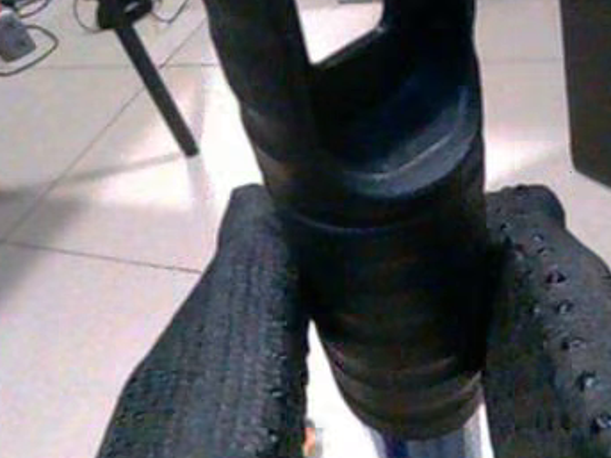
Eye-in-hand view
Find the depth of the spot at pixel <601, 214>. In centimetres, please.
Roughly 89.2 centimetres from the viewpoint.
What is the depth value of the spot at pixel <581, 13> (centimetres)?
The spot at pixel <581, 13> sits about 78.7 centimetres away.
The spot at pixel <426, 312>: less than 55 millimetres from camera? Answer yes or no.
no
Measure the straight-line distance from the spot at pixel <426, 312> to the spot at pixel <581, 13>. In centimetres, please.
I'd say 80.8 centimetres.
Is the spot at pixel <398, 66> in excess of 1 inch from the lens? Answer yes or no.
yes
